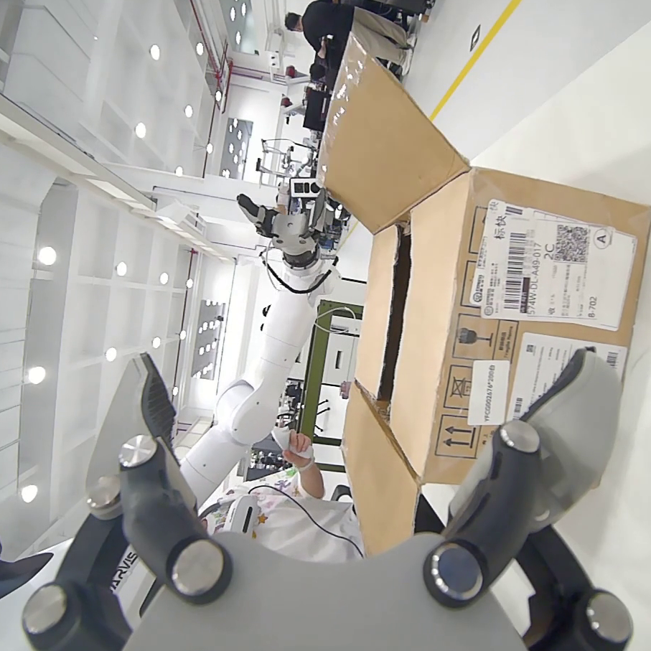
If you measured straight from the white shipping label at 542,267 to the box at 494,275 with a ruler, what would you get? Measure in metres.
I'd say 0.042 meters.
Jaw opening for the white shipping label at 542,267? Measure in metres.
Just about 0.079 meters.
